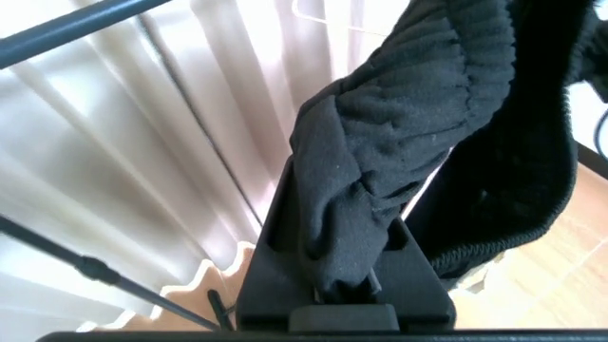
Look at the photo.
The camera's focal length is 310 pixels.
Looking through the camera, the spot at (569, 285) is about 117.2 centimeters away.
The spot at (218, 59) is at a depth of 73.1 centimeters.
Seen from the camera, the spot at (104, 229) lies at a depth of 89.0 centimeters.
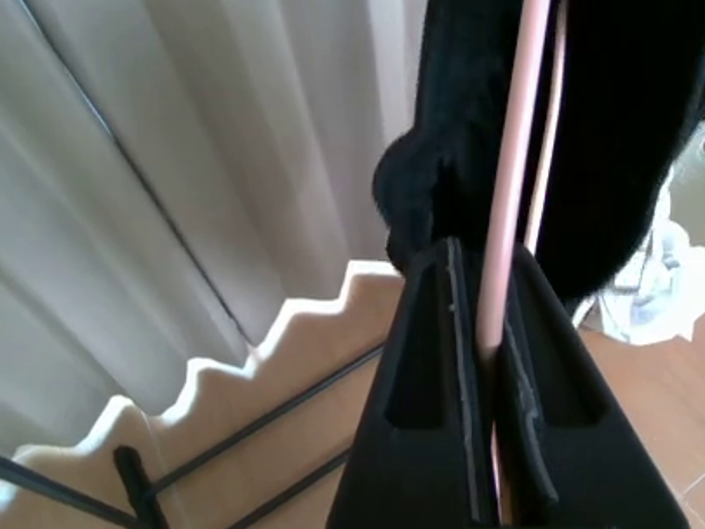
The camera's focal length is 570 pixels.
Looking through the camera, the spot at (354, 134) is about 111.8 centimeters away.
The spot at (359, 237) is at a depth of 135.4 centimeters.
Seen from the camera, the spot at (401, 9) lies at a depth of 96.4 centimeters.
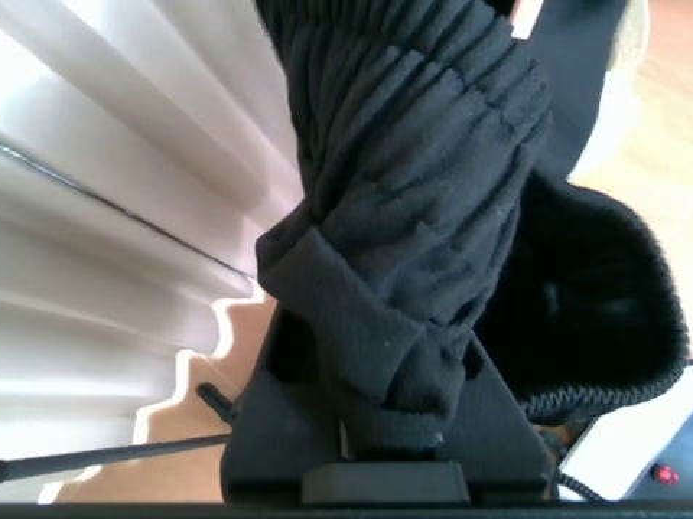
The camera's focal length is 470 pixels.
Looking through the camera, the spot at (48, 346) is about 88.4 centimeters away.
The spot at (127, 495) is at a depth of 132.8 centimeters.
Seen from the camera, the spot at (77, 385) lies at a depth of 101.1 centimeters.
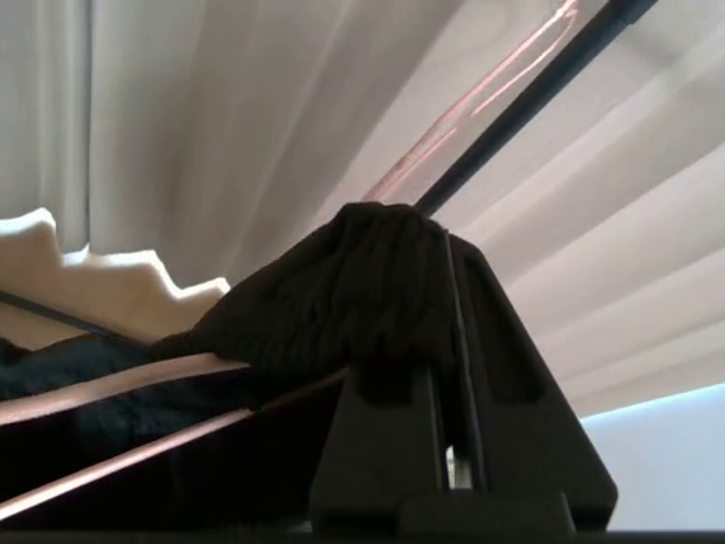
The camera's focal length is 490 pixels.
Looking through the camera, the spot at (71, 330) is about 114.6 centimeters away.
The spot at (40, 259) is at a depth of 119.3 centimeters.
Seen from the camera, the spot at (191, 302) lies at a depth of 132.2 centimeters.
